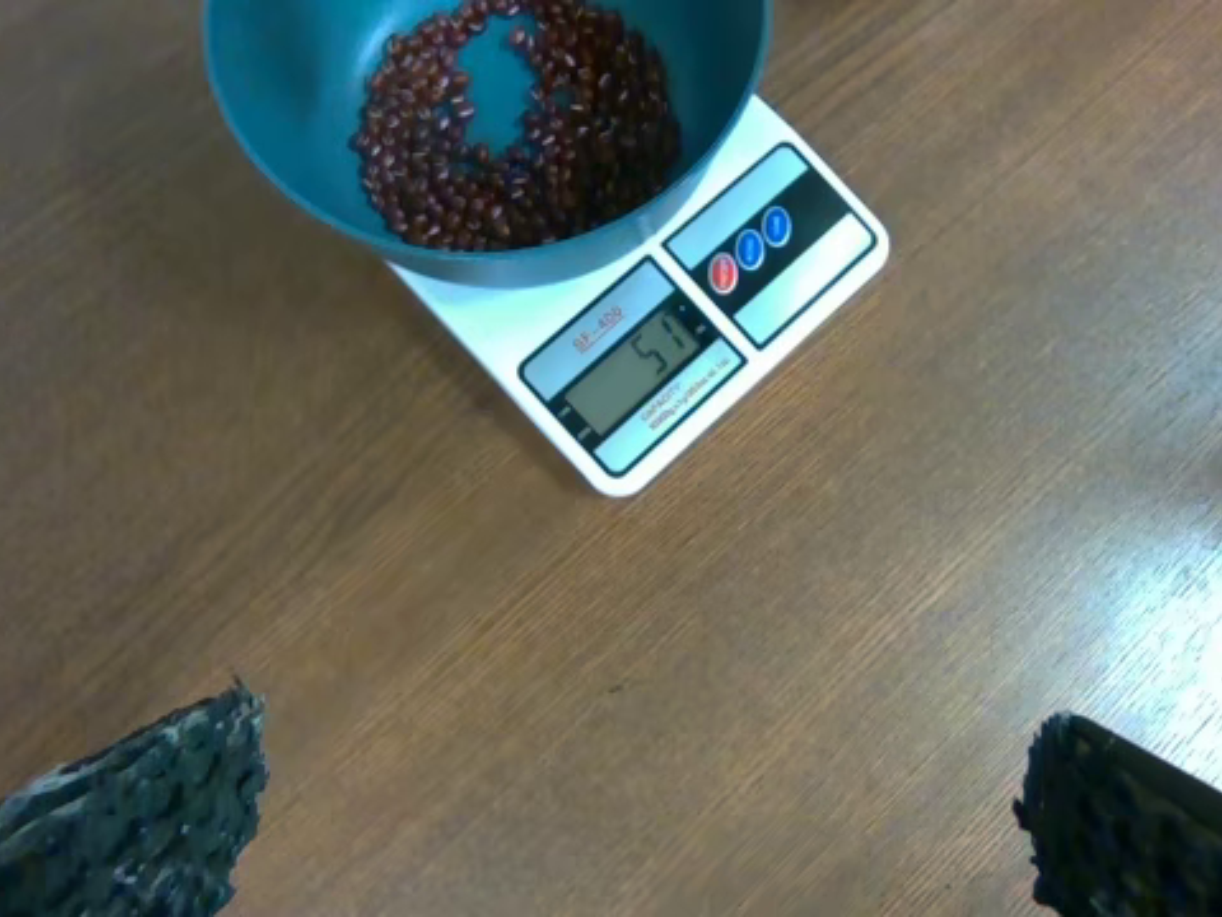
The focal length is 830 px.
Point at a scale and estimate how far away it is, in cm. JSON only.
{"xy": [625, 352], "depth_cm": 31.0}
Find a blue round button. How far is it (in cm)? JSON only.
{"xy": [777, 220], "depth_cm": 32.3}
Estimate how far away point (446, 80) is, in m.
0.31
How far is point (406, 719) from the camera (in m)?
0.30
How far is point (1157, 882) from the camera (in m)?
0.08
